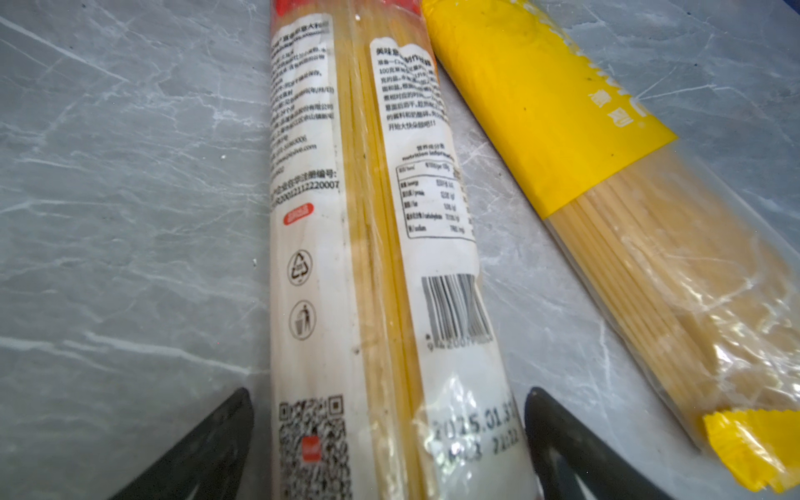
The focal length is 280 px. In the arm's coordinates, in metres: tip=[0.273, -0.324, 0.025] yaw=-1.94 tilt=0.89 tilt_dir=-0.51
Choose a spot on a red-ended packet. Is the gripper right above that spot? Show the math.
Red-ended packet: pixel (368, 260)
Going straight down, the gripper lands at: (387, 407)
Error right in the picture ≈ -0.011 m
Error up in the picture ≈ 0.039 m
Picture right, in the arm's axes = (cos(yaw), sin(yaw)) = (cos(-1.94), sin(-1.94)) = (-0.361, -0.933)
Picture up, in the arm's axes = (-sin(yaw), cos(yaw)) = (0.933, -0.361)
Move = error right * picture right + error up * picture up = -0.011 * (-0.361, -0.933) + 0.039 * (0.933, -0.361) = (0.040, -0.004) m
New position = tip + move = (0.273, -0.324) + (0.040, -0.004) = (0.313, -0.328) m
Length of the move = sqrt(0.040^2 + (-0.004)^2) = 0.040 m
Lined up (within 0.02 m)? 0.040 >= 0.02, so no
